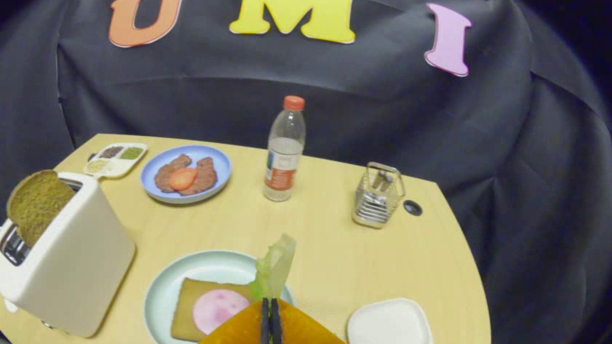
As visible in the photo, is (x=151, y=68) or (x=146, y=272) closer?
(x=146, y=272)

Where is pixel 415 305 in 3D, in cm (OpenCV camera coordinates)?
(19.1, 23.7, 29.0)

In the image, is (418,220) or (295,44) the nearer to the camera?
(418,220)

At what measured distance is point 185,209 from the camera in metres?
0.40

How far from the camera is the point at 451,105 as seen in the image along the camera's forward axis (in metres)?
0.66

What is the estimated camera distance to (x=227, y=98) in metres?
0.66

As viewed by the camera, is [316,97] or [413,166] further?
[413,166]

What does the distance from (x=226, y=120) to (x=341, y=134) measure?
1.200ft

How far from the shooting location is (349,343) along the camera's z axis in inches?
8.96

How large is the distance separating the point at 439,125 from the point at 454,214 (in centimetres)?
46.4

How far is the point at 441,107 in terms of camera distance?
67.1cm

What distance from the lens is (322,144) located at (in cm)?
75.8

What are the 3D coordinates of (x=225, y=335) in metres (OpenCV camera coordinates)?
(-0.035, 0.087, 0.078)

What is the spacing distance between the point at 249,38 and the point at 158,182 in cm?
52.0

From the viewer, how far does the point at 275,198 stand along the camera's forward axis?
468 millimetres

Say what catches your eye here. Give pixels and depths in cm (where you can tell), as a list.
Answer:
- round pink slice [217,309]: 21.9 cm
- wire holder [378,195]
- bottle [284,153]: 40.2 cm
- blue plate [182,198]: 38.6 cm
- leafy greens [275,265]
- toaster [64,262]

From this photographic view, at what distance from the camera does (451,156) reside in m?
0.77

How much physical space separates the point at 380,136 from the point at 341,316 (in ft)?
2.08
